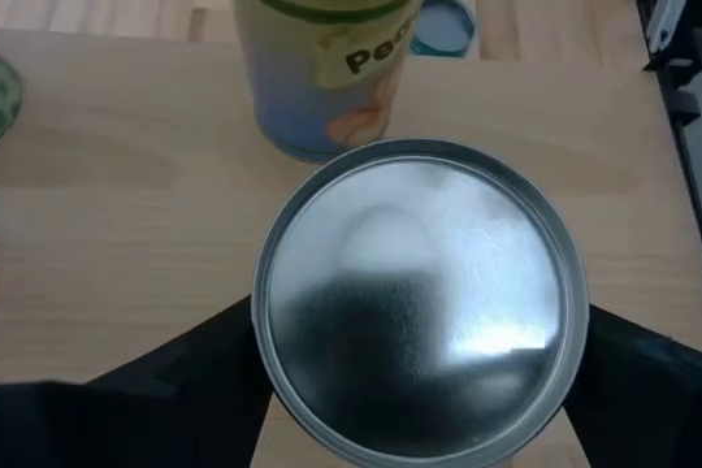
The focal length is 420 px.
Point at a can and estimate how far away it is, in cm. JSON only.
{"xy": [417, 302], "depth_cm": 8.6}
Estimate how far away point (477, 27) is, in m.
0.432
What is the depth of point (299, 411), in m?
0.078
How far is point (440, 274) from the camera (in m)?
0.088
